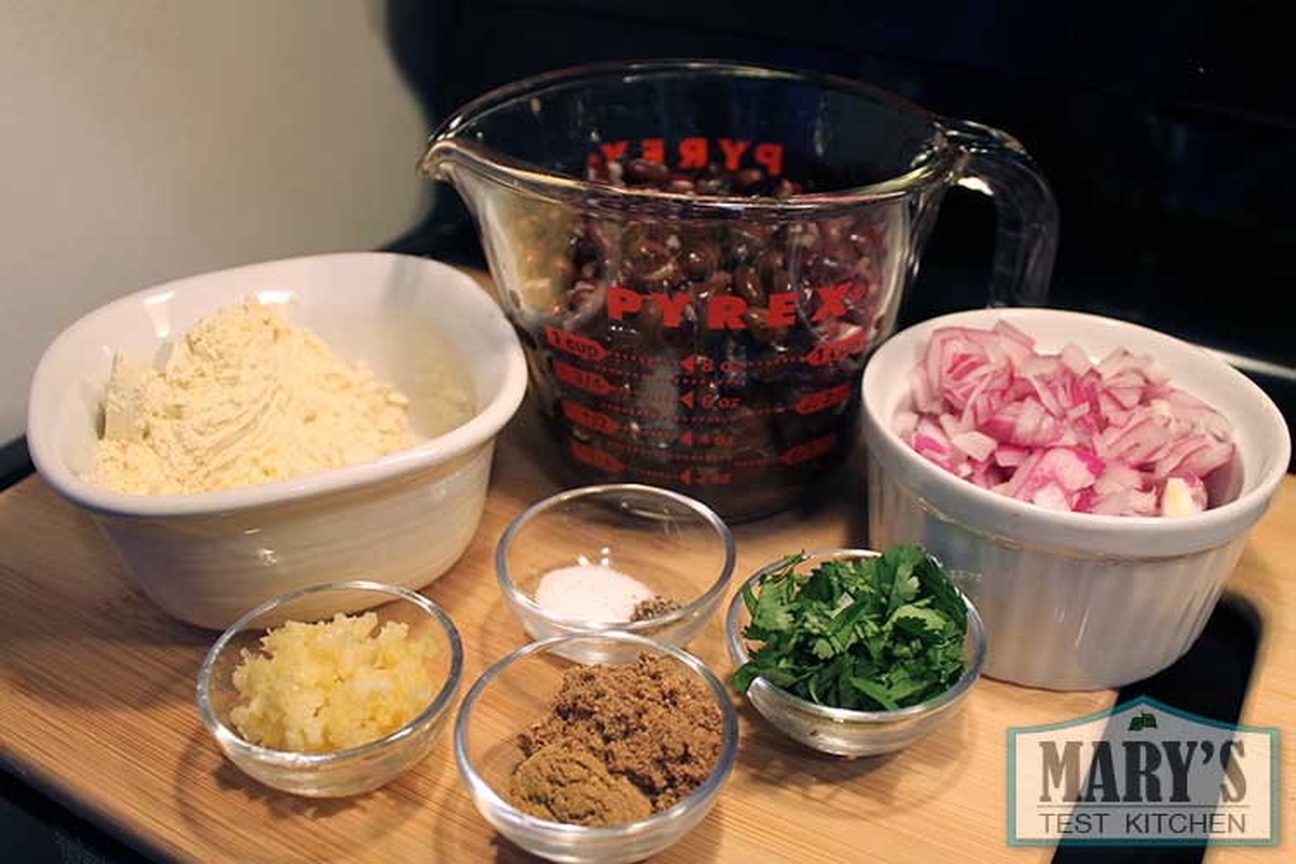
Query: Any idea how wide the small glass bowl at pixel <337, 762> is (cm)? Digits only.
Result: 5.7
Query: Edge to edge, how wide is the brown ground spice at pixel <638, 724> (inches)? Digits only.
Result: 1.4
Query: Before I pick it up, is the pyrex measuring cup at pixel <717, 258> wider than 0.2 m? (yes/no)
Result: no
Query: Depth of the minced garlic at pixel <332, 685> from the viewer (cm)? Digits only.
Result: 37.7
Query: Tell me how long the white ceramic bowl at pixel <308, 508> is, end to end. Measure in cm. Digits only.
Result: 11.0
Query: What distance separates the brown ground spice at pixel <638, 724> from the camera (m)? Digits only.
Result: 0.370
